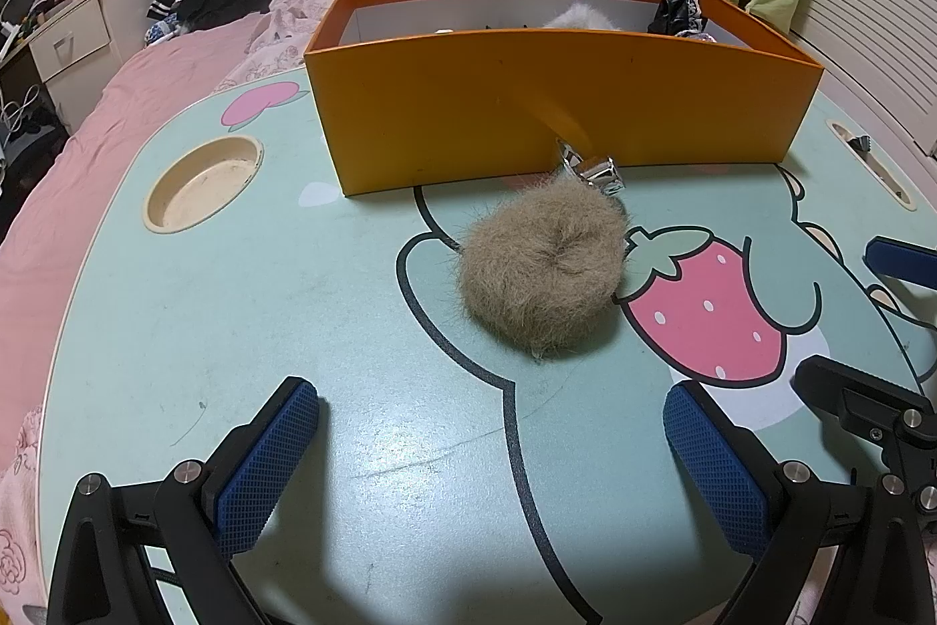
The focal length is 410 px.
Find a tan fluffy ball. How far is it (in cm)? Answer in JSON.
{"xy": [542, 263], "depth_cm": 11.4}
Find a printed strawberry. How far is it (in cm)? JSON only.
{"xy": [686, 299], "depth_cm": 14.0}
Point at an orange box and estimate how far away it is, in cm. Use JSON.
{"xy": [416, 103], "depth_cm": 14.2}
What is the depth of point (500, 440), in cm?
11.0
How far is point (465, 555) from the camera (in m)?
0.089
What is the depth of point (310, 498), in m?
0.097
